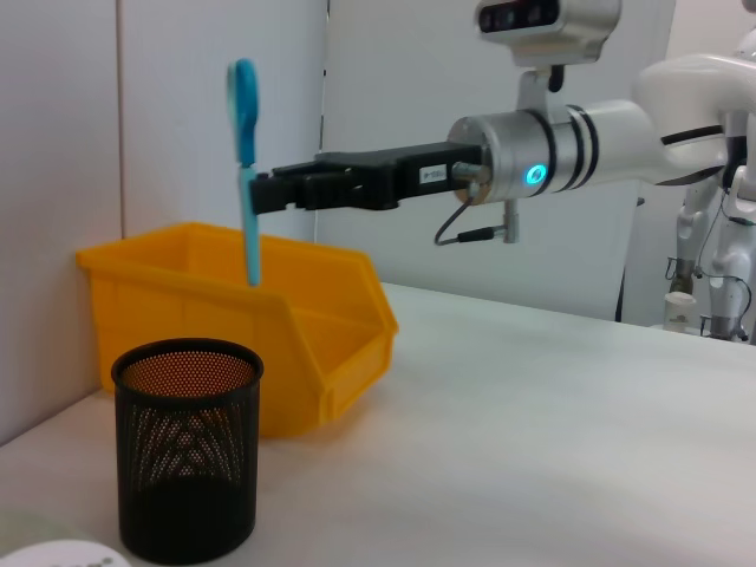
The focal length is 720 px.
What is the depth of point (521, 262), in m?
0.906
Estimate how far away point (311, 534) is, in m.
0.439
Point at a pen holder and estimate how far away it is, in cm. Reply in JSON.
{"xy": [187, 450], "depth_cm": 38.7}
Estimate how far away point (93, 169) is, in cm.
54.9
